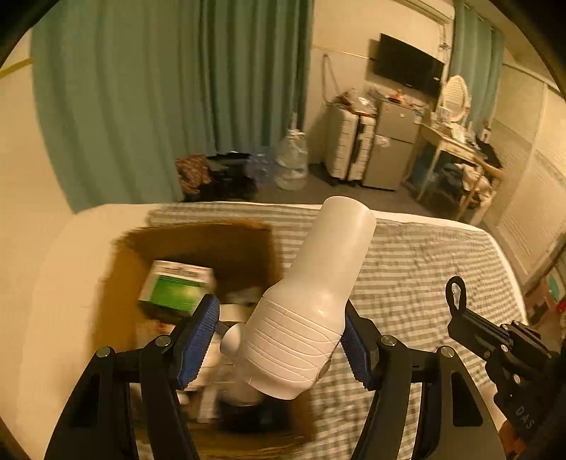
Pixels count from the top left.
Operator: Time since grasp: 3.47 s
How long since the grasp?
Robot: 3.47 s
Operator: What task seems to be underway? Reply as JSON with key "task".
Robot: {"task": "moving a white bottle into or out of an open box on the bed"}
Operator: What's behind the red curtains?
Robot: The curtains are green-blue, not red, and what's behind them can't be seen.
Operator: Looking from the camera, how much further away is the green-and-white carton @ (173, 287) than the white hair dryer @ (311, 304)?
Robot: 196 millimeters
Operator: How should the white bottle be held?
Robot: Grip it firmly but gently around its body so it neither slips nor gets squashed.
